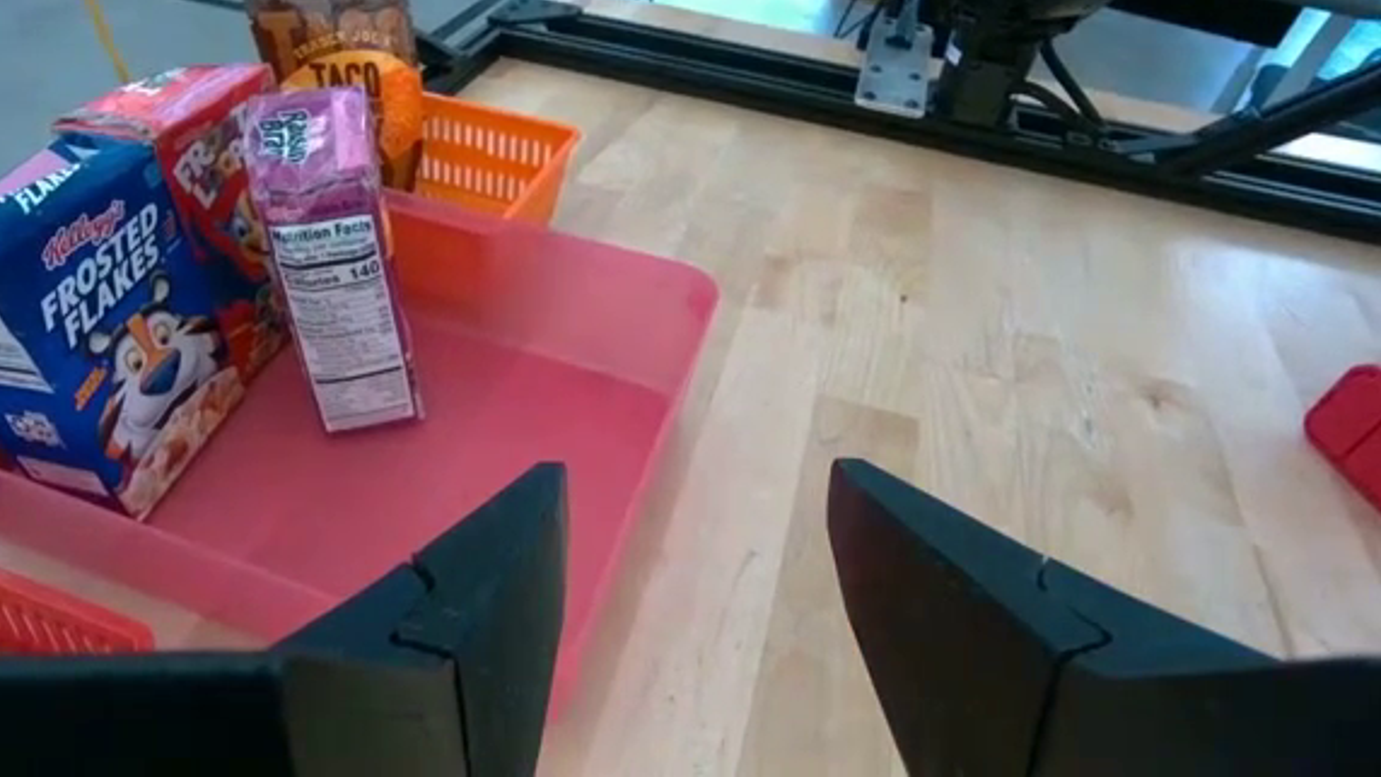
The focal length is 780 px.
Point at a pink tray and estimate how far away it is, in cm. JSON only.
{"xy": [558, 346], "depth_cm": 37.5}
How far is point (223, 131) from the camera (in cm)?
29.5
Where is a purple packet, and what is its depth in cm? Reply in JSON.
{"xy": [312, 162], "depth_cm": 25.6}
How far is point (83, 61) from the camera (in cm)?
236.0
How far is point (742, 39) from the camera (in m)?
0.65
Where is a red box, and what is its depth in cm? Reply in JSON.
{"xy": [172, 112], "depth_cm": 27.4}
